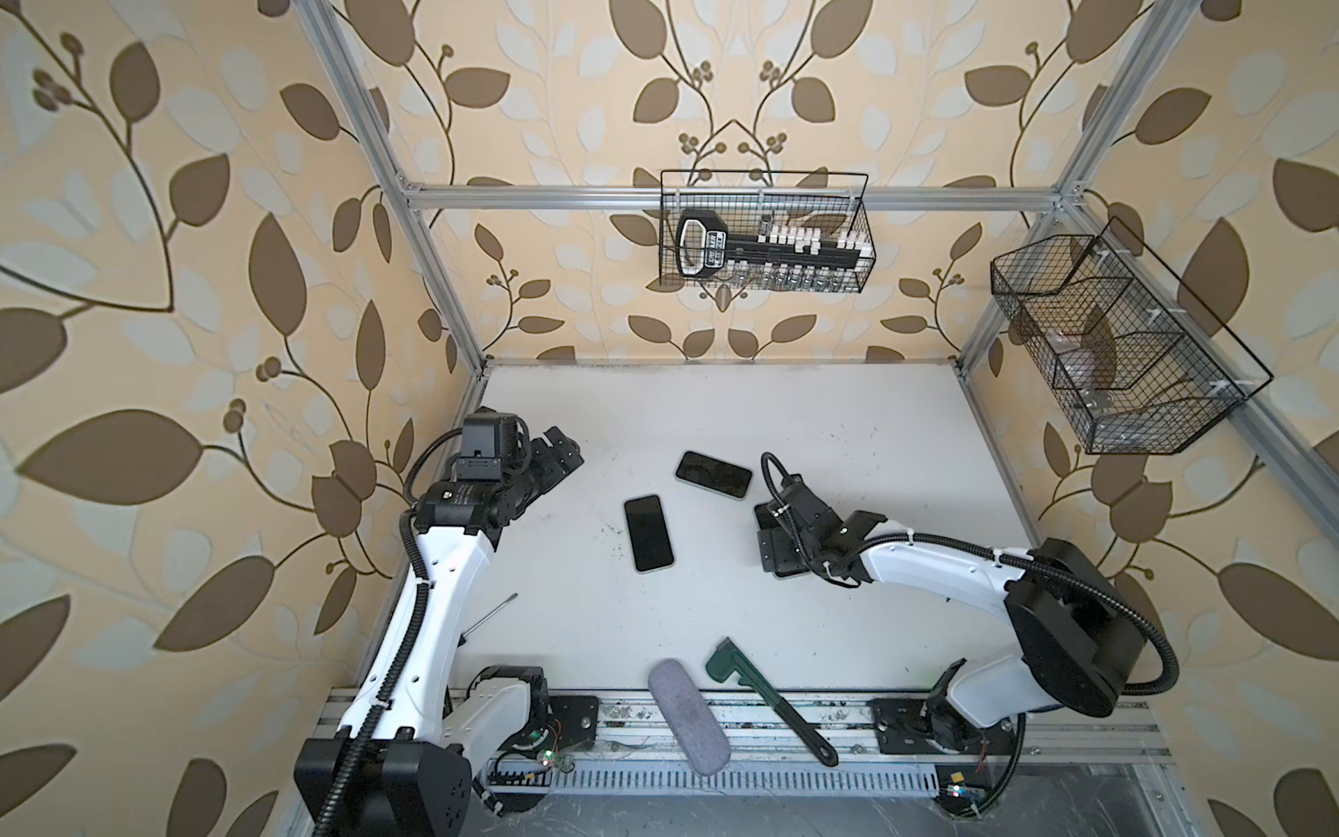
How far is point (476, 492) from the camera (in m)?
0.525
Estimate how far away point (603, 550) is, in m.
0.935
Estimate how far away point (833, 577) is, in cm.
64.1
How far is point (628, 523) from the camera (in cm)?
95.4
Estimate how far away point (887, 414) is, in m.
1.129
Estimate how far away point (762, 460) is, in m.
0.726
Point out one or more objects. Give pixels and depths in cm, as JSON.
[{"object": "left black smartphone", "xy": [651, 548], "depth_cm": 92.5}]
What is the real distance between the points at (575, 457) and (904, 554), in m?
0.429
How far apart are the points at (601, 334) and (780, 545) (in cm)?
66.2
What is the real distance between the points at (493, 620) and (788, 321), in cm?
84.4
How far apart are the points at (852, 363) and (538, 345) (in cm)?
76.3
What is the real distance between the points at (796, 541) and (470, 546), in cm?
41.0
